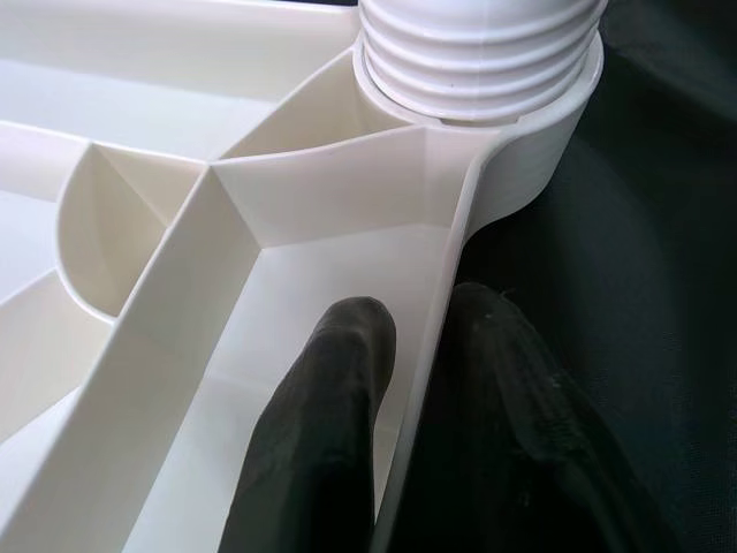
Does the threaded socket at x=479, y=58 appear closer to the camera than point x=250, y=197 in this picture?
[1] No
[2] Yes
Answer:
2
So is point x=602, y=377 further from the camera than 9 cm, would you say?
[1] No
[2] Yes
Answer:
2
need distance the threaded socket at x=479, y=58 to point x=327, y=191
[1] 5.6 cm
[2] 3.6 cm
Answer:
1
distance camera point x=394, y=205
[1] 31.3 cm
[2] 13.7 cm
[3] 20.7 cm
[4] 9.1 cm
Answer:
2
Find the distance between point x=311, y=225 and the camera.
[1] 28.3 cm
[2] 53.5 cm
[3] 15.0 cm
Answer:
3
